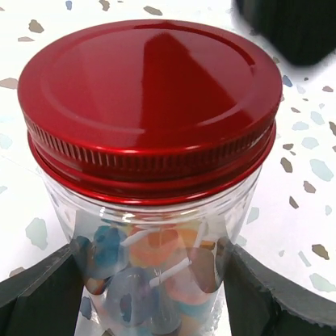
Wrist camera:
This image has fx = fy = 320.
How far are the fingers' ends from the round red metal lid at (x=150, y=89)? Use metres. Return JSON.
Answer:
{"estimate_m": 0.093}
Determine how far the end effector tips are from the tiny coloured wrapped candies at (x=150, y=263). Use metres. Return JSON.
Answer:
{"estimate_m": 0.064}
